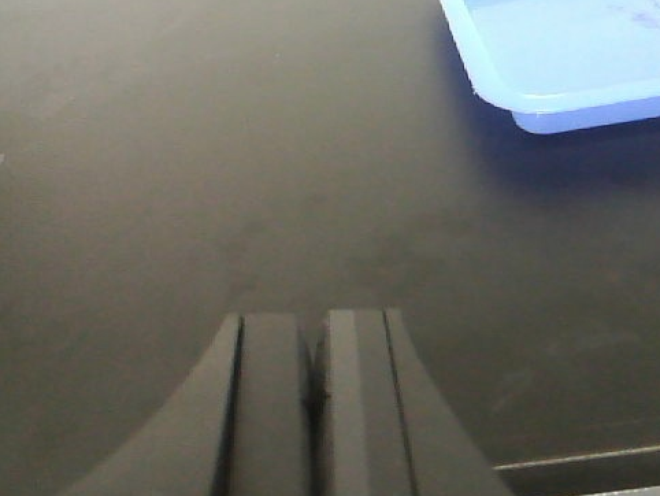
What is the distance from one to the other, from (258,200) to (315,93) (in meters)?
0.107

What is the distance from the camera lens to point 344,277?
0.308 m

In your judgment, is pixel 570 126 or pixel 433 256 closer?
pixel 433 256

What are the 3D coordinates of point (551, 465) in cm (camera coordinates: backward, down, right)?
(-23.4, 7.1, 7.3)

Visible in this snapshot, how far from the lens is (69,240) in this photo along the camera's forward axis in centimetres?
36.6

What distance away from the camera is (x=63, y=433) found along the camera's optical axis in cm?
27.6

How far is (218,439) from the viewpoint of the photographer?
79 millimetres

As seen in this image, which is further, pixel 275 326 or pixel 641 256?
pixel 641 256

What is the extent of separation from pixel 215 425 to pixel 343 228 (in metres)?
0.254

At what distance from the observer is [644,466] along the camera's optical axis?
23.3cm

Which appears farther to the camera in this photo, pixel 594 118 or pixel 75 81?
pixel 75 81

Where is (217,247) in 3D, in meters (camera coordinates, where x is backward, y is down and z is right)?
(-0.340, 0.000, -0.057)

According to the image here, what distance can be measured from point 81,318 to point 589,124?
268 millimetres

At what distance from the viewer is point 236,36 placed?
0.520m

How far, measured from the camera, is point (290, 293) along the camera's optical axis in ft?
1.009

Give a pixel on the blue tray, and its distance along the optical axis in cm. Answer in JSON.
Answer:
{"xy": [547, 25], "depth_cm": 43.7}

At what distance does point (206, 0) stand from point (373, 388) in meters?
0.564

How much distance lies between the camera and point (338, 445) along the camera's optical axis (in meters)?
0.082
